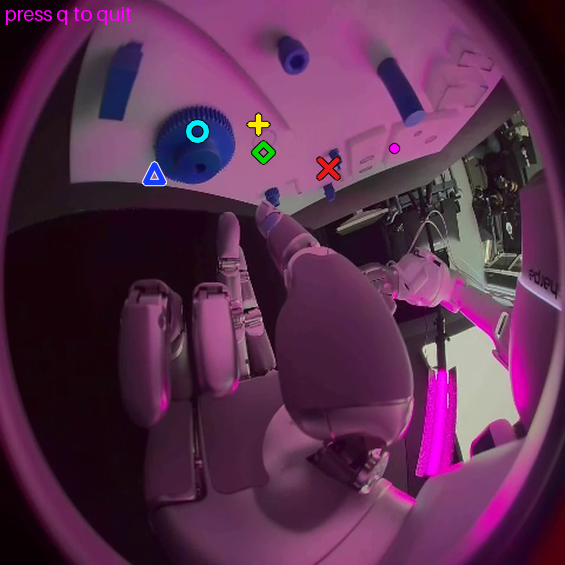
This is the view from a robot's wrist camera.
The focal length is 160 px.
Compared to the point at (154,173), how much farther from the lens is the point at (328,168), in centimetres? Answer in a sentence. The point at (328,168) is farther by 11.2 cm.
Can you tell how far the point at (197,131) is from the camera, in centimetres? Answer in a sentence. It's 7.6 cm away.
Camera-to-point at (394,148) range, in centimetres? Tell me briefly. Depth: 16.5 cm.
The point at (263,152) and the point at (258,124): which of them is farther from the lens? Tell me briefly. Looks like the point at (263,152).
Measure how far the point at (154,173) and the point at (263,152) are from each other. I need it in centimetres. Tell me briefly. Just about 10.3 cm.
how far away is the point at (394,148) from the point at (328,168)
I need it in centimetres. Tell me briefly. About 10.8 cm, straight-line.
